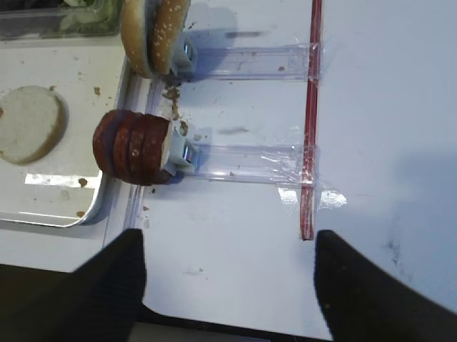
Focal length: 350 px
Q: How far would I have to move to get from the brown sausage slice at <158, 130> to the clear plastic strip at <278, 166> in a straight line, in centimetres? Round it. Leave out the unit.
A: 11
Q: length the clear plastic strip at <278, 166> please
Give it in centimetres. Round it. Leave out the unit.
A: 10
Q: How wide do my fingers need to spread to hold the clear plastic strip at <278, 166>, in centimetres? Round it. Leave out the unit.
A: 4
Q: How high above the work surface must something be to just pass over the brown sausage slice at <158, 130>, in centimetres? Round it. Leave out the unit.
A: 6
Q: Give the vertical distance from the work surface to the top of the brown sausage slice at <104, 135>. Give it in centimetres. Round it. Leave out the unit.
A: 7
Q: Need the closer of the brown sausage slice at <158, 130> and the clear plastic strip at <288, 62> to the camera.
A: brown sausage slice
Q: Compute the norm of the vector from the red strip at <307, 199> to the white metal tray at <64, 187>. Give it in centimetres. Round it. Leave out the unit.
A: 24
